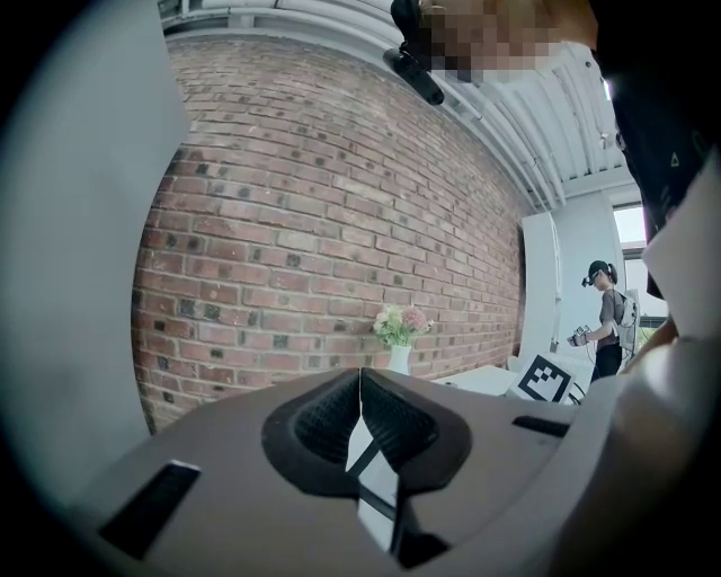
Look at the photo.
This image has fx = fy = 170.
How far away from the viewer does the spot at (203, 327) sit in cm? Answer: 37.3 cm
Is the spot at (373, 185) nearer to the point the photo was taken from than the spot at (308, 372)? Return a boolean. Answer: false
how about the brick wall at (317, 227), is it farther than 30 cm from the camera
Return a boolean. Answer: true
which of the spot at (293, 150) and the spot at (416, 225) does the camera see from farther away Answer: the spot at (416, 225)
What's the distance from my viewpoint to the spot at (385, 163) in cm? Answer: 63.5 cm
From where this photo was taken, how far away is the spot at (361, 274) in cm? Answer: 57.3 cm
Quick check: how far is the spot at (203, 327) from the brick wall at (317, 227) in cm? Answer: 45.1 cm
